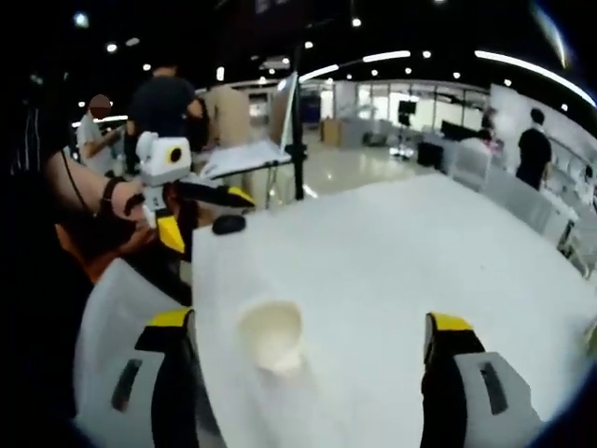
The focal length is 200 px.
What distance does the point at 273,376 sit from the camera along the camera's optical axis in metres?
0.21

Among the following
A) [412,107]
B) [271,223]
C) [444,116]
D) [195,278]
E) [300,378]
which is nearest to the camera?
[300,378]

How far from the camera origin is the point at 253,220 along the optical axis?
0.54 meters

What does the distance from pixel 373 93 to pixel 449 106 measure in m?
2.16

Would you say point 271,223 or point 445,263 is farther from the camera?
point 271,223

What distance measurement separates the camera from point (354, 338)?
0.26 m

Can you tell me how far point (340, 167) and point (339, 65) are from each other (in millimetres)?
3252

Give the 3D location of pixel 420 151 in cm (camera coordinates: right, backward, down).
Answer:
(250.1, -373.0, -170.4)

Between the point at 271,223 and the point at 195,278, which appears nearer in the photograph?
the point at 195,278

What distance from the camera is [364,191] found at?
696mm

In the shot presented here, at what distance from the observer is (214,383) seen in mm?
186

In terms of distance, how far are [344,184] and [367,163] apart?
1.32m

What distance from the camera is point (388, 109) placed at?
4442 mm

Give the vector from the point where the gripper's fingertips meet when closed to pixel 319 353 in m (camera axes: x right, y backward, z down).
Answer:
(0.003, -0.112, 0.123)

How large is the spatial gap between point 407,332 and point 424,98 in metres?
5.86

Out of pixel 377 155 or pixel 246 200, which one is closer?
pixel 246 200

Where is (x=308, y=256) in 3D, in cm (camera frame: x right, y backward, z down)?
(-0.2, -41.7, 6.1)

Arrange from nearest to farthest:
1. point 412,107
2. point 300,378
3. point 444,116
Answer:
1. point 300,378
2. point 412,107
3. point 444,116

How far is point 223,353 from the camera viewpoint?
0.23m

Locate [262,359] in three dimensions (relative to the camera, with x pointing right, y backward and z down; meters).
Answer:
(-0.044, -0.152, 0.124)

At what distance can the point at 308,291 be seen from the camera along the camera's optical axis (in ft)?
1.10

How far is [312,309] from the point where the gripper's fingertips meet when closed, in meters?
0.20

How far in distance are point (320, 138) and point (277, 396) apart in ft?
18.34

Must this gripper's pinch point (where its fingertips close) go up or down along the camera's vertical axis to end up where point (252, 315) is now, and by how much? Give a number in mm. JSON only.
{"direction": "down", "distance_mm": 37}

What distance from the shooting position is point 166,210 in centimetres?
21.0

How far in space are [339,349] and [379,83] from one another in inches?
235.64

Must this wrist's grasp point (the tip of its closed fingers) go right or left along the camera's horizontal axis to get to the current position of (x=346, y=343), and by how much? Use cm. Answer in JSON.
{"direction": "right", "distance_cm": 4.3}
